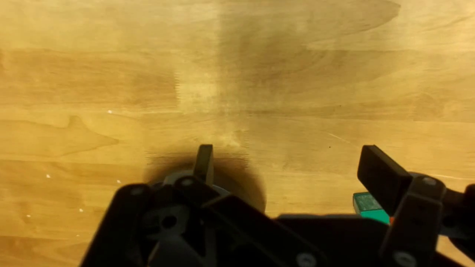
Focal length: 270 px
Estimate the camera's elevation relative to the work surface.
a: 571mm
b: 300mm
b: 300mm
